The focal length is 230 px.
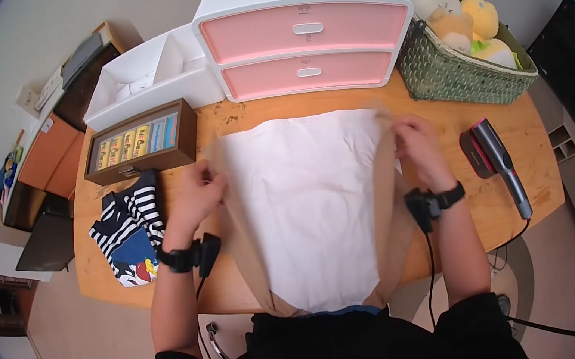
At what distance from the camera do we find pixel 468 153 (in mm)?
383

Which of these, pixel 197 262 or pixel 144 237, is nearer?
pixel 197 262

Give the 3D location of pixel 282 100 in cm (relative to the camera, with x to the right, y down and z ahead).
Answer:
(-1.1, -16.7, 46.9)

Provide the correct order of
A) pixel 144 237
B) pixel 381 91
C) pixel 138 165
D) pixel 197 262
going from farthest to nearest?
1. pixel 381 91
2. pixel 138 165
3. pixel 144 237
4. pixel 197 262

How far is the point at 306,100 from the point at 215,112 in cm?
19.9

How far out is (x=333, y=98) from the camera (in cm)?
46.4

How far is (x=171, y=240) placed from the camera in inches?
10.80

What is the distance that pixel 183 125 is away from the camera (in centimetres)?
40.3

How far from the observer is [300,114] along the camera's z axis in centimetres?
44.9

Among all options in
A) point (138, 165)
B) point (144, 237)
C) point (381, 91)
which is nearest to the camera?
point (144, 237)

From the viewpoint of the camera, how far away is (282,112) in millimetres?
454

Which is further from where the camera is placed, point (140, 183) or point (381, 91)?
point (381, 91)

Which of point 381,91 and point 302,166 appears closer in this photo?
point 302,166

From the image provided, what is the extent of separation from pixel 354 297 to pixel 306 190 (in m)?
0.211

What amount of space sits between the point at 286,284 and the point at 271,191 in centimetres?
16.6

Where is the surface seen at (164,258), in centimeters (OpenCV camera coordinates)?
(-17.0, 10.8, 27.1)

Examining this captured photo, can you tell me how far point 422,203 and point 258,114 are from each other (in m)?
0.352

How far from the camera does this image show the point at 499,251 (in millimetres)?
882

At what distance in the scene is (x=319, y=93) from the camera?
47.3 cm

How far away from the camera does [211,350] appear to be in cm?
83.1

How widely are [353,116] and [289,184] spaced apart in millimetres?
189

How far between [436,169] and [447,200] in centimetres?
5.2

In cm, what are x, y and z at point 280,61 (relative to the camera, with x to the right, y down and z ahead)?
(-1.5, -21.8, 38.4)
